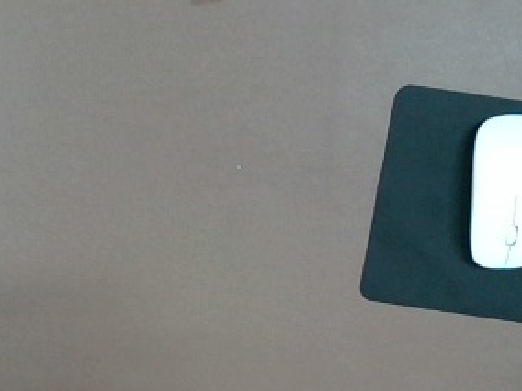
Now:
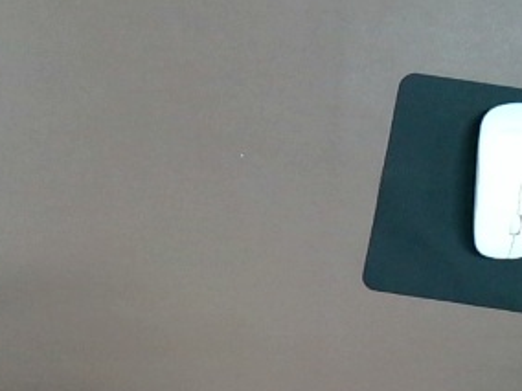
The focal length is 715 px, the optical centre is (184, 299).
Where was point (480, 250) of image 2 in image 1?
[477, 260]
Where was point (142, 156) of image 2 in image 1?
[140, 169]
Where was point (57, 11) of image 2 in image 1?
[56, 26]
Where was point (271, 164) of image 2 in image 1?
[268, 175]
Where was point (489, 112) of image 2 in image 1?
[484, 124]
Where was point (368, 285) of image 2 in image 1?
[365, 295]
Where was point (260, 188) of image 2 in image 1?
[257, 199]
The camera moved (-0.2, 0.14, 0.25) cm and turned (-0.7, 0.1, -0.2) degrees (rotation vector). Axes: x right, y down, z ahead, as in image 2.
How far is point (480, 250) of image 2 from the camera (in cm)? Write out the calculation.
Same point in image 1: (477, 260)
Lens distortion: small
Without the rotation = (477, 260) rotated by (0.7, -0.1, 0.2) degrees = (476, 252)
Shift in x = 476 - 480 = -4 px, too small to triangulate
Depth ~ 52.4 cm
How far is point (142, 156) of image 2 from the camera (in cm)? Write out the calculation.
Same point in image 1: (140, 169)
Lens distortion: small
Without the rotation = (140, 169) rotated by (0.7, -0.1, 0.2) degrees = (139, 160)
Shift in y = 160 - 156 = 4 px, too small to triangulate
Depth ~ 54.1 cm
